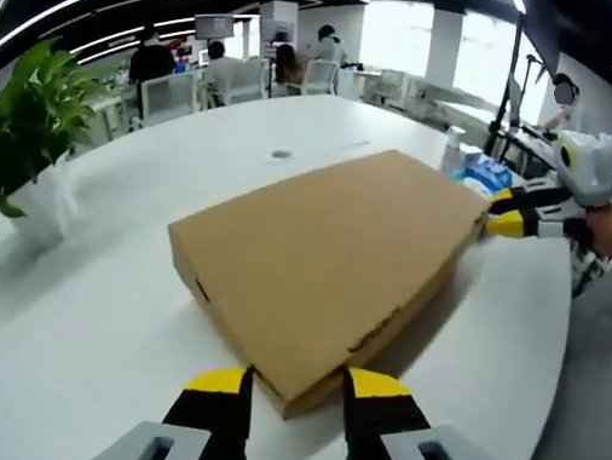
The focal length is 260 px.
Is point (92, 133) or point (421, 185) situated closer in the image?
point (421, 185)

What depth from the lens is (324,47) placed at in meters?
2.82

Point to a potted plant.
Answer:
(12,147)

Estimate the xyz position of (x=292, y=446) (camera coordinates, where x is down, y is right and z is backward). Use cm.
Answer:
(15.6, -0.9, -13.7)

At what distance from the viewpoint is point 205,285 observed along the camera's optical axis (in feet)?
0.44

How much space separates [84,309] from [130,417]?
0.484 feet

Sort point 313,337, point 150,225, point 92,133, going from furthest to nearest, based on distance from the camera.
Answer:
1. point 92,133
2. point 150,225
3. point 313,337

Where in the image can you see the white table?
[81,321]

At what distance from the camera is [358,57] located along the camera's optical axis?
4344mm

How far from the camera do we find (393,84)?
12.752 feet

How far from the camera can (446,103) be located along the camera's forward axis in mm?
2004

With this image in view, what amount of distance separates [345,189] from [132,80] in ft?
8.69

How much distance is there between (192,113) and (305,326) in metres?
2.17

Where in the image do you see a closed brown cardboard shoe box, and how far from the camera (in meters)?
(321,254), 0.156 meters

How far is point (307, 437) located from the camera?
14.4cm

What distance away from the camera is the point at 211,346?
19.7 cm

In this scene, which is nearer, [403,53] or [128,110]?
[128,110]

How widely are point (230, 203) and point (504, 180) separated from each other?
0.58m

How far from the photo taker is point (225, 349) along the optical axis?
0.20 metres

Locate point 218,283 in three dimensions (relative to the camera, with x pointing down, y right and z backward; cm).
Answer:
(3.0, -4.9, -13.5)
